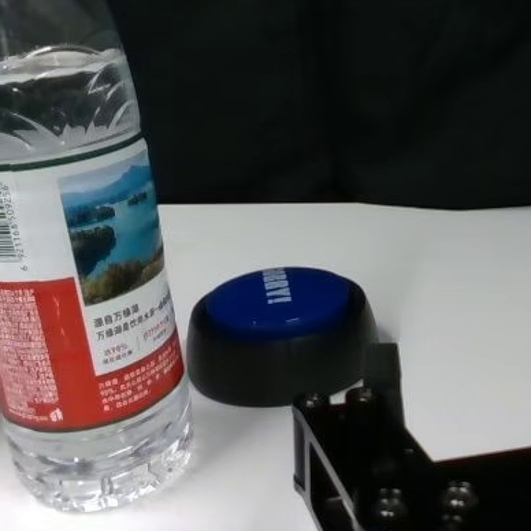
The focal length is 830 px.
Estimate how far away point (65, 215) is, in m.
0.249
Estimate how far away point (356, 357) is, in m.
0.355
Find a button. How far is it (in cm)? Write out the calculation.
Location: (283, 333)
Edge pixels: (188, 337), (375, 337)
Span in pixels = 375 - 188 = 187 px
Physical span ~ 8.2 cm
Depth = focal length * physical span / span in pixels = 830 * 8.2 / 187 = 36.4 cm
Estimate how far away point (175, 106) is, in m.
0.610
